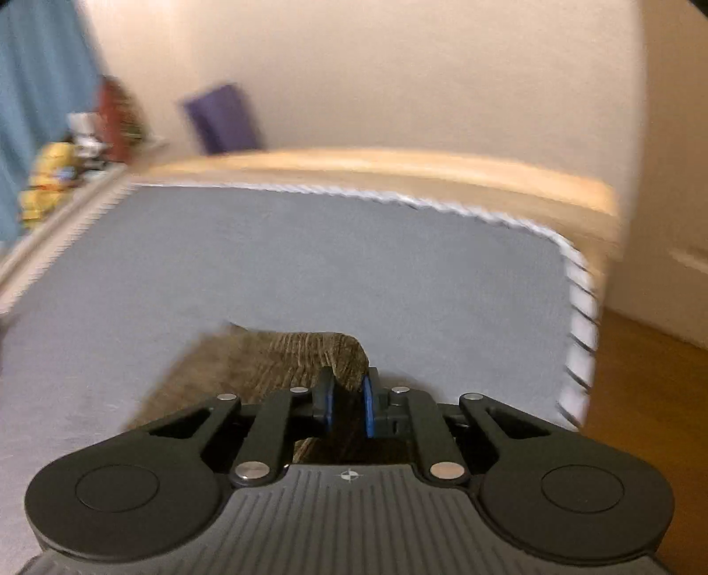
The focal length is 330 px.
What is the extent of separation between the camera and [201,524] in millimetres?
42

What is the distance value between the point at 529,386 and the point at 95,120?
1.675 m

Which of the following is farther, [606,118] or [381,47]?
[381,47]

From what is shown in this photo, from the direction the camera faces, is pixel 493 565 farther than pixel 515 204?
No

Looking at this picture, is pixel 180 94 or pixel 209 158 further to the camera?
pixel 180 94

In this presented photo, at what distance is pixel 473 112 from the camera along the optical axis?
67.8 cm

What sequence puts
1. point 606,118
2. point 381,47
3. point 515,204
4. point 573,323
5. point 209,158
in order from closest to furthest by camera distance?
1. point 573,323
2. point 515,204
3. point 606,118
4. point 381,47
5. point 209,158

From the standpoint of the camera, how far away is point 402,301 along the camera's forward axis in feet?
1.075

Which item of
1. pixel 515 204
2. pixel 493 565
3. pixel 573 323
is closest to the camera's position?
pixel 493 565

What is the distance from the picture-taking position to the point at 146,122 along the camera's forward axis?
1.061 meters

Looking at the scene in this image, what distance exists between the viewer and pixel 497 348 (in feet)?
0.856

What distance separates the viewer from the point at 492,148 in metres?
0.719

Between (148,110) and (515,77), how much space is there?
1.363m

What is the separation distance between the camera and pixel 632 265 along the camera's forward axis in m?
0.662

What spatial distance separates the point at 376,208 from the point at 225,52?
996 mm

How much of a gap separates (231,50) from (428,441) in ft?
4.224

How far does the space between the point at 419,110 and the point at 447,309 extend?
67.5 centimetres

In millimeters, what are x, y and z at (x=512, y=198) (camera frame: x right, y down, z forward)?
(200, -124, 368)

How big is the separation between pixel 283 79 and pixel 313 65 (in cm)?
14.0

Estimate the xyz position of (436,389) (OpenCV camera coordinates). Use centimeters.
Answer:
(6.7, 7.3, 25.1)

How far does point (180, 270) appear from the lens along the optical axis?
0.501 m

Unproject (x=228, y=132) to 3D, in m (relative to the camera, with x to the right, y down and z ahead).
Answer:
(-0.440, -0.583, 1.013)

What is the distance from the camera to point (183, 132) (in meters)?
1.207
